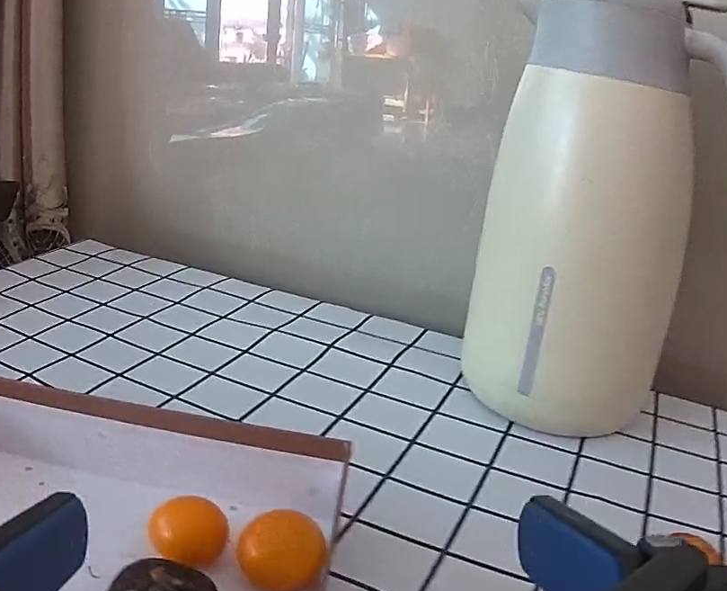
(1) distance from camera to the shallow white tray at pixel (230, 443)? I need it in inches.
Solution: 12.0 inches
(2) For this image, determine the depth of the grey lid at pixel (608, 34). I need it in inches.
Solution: 13.5 inches
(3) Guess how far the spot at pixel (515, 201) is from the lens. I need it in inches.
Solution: 15.6 inches
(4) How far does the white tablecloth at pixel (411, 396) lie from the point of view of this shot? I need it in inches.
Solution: 17.5 inches
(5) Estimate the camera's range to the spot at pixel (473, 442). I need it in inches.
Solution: 15.7 inches
